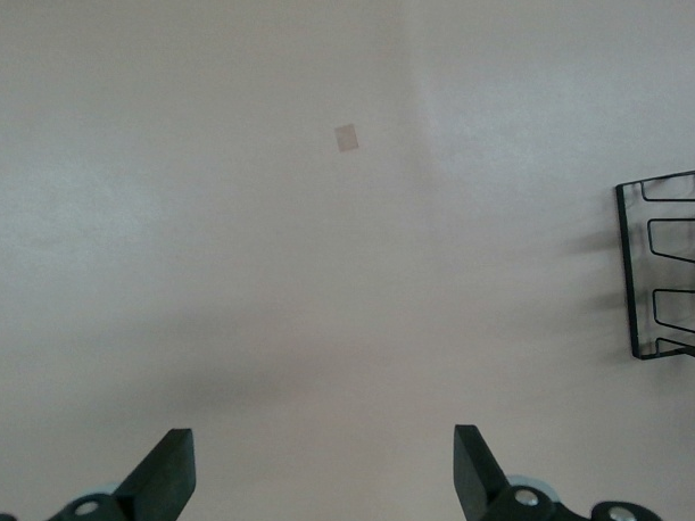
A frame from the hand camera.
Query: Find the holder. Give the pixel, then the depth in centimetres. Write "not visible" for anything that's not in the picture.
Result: (670, 265), 55 centimetres
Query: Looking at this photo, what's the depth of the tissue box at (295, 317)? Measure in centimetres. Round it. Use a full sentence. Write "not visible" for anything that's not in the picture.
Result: not visible
